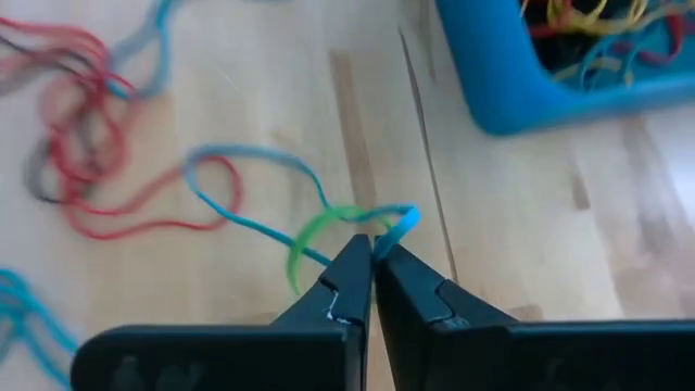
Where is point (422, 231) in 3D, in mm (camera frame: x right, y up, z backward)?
(41, -20, -185)

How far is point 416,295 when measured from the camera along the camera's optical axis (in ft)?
0.23

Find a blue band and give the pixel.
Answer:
(235, 187)

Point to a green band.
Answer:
(316,236)

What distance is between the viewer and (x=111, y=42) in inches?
7.52

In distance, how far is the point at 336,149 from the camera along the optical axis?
0.624 ft

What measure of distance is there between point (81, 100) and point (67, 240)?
0.07 m

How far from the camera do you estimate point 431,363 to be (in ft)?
0.20

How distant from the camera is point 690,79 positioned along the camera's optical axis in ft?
0.51

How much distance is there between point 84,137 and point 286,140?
103mm

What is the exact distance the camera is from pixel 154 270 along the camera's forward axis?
170 millimetres

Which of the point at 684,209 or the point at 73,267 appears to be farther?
the point at 684,209

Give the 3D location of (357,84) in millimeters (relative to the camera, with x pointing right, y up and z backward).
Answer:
(7, 61, -199)

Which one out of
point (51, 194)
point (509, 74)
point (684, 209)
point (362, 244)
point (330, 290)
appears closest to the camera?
point (330, 290)

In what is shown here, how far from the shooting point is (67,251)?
0.17 meters

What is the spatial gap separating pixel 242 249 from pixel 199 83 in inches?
3.68

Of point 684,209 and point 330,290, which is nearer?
point 330,290

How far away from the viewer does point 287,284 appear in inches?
6.85

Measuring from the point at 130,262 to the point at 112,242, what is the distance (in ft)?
0.04
